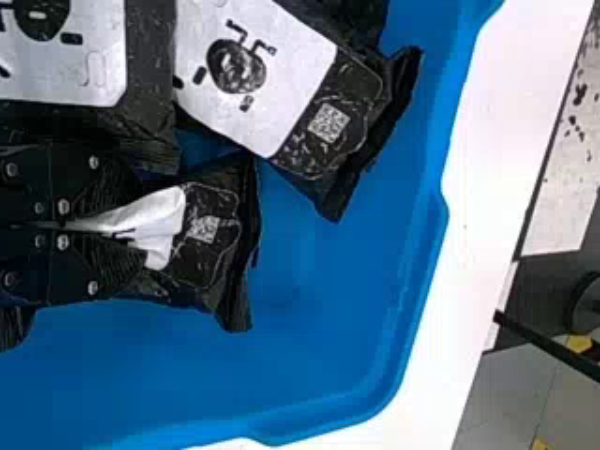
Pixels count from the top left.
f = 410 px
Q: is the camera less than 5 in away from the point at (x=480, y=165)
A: no
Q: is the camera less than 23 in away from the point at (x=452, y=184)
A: yes
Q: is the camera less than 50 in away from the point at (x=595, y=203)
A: no
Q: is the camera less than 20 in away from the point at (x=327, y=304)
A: yes
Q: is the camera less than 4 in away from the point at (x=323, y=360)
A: no
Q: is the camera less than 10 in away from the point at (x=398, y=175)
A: yes
